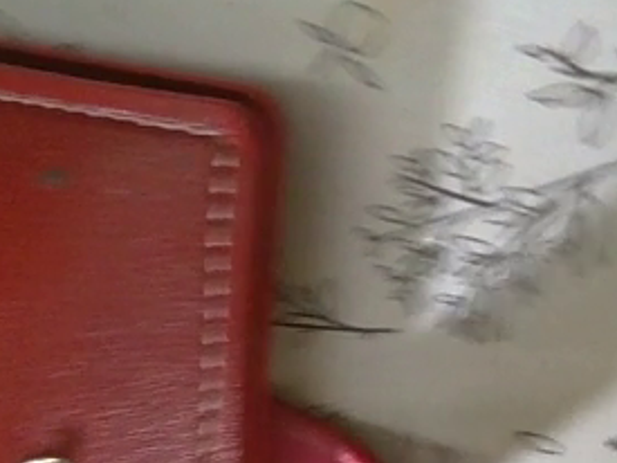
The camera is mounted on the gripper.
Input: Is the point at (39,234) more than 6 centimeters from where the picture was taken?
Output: yes
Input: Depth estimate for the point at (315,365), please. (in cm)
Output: Somewhere near 11.4 centimeters.
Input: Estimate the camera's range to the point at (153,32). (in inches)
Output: 4.5 inches from the camera.
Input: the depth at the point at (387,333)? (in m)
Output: I'd estimate 0.108 meters.
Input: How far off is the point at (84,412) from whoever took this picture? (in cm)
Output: The camera is 11.1 centimeters from the point at (84,412).
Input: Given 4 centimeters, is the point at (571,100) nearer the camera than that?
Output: no
